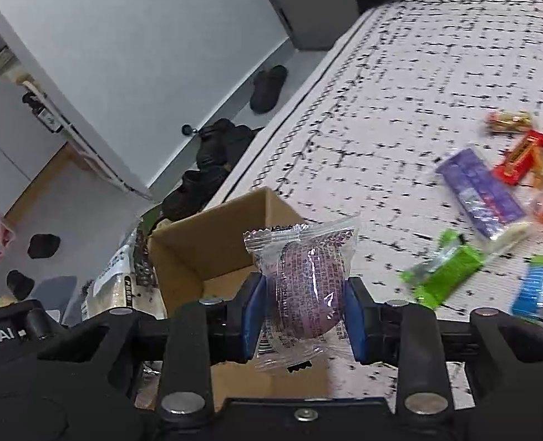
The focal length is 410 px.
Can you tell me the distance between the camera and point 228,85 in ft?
5.105

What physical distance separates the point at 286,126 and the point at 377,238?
24.5 cm

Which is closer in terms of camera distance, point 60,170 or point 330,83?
point 330,83

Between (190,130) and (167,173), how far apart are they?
0.179m

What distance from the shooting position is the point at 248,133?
1402 millimetres

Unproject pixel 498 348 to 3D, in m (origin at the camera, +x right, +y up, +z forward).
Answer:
(0.044, -0.026, 0.070)

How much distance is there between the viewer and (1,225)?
6.446 ft

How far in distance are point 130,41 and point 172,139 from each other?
391mm

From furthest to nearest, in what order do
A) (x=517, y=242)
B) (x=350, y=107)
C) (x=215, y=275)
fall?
(x=350, y=107), (x=215, y=275), (x=517, y=242)

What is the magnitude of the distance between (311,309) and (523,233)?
0.248m

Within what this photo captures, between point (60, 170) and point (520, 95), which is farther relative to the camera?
point (60, 170)

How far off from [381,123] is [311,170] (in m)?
0.102

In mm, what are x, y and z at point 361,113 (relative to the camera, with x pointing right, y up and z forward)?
(115, 135, 507)

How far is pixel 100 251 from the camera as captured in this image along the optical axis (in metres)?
1.477

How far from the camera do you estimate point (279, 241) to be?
137 mm

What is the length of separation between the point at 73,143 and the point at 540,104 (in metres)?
1.661

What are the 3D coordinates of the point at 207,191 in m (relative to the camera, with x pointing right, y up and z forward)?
(-0.204, 0.091, 1.300)

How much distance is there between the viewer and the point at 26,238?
1.913 metres

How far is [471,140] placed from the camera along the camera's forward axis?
391 millimetres

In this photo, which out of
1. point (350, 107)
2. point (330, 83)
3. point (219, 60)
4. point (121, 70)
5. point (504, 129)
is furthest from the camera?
point (219, 60)

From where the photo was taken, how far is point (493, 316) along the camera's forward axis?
0.276 ft

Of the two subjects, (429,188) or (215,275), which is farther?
(215,275)

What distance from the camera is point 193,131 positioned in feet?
4.855
